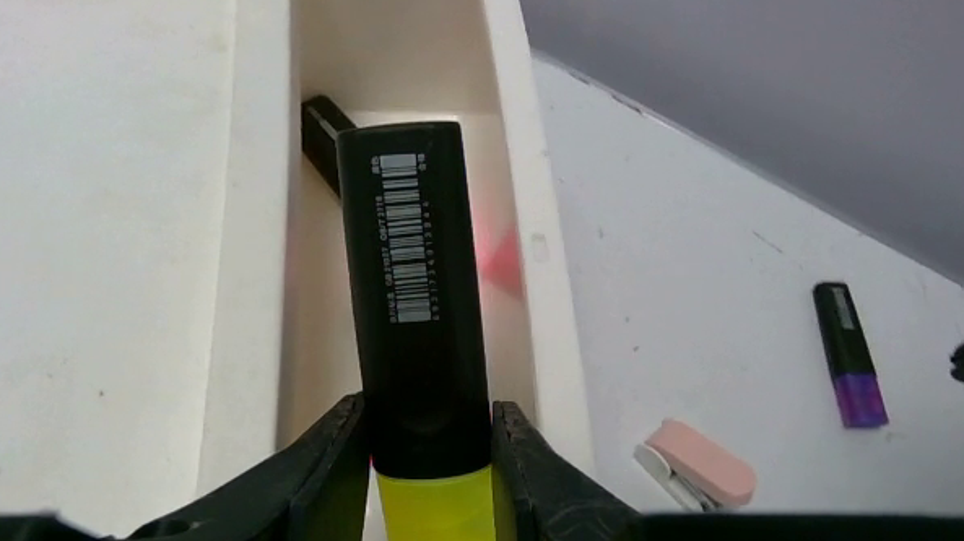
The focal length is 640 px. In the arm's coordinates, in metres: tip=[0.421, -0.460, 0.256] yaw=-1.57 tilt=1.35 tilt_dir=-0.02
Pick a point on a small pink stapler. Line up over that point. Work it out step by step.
Small pink stapler: at (703, 475)
Going straight down, the gripper lands at: (431, 414)
Offset right in the image ≈ 0.162 m
Offset up in the image ≈ 0.040 m, after correcting for the viewing angle (in raw pixels, the point is below the landing spot)
Image right, in the arm's axes = (cos(yaw), sin(yaw)) = (cos(-1.57), sin(-1.57)) = (0.001, -1.000)
Image up, in the arm's axes = (-sin(yaw), cos(yaw)) = (1.000, 0.001)
Move = offset right * image right + offset up * image up = 0.162 * (0.001, -1.000) + 0.040 * (1.000, 0.001) = (0.040, -0.162) m
Target = tip + move = (0.421, -0.460) + (0.040, -0.162) = (0.461, -0.622) m
Length of the move = sqrt(0.040^2 + (-0.162)^2) = 0.167 m
Lined up before moving (within 0.02 m)? 0.167 >= 0.02, so no
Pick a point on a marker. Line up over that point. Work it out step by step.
Marker: at (847, 353)
Going straight down, the gripper lands at: (431, 414)
Offset right in the image ≈ 0.289 m
Offset up in the image ≈ 0.132 m
Image right, in the arm's axes = (cos(yaw), sin(yaw)) = (cos(-1.57), sin(-1.57)) = (0.001, -1.000)
Image up, in the arm's axes = (-sin(yaw), cos(yaw)) = (1.000, 0.001)
Move = offset right * image right + offset up * image up = 0.289 * (0.001, -1.000) + 0.132 * (1.000, 0.001) = (0.132, -0.289) m
Target = tip + move = (0.421, -0.460) + (0.132, -0.289) = (0.553, -0.749) m
Length of the move = sqrt(0.132^2 + (-0.289)^2) = 0.318 m
Lined up before moving (within 0.02 m)? 0.318 >= 0.02, so no
